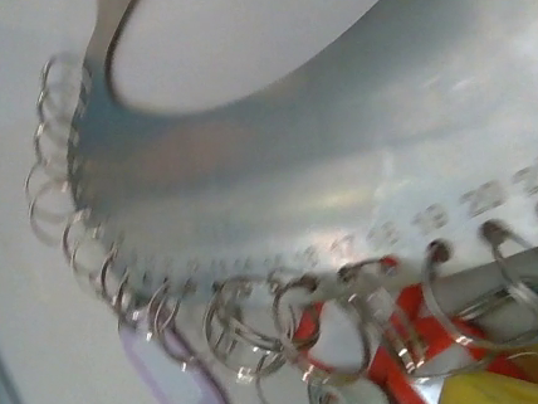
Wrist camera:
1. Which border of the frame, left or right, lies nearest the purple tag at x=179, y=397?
left
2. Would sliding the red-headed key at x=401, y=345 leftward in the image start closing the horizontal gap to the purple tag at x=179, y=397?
yes
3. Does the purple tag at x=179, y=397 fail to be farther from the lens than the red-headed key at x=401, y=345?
no
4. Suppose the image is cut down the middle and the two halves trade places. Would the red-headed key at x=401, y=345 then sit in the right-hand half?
no
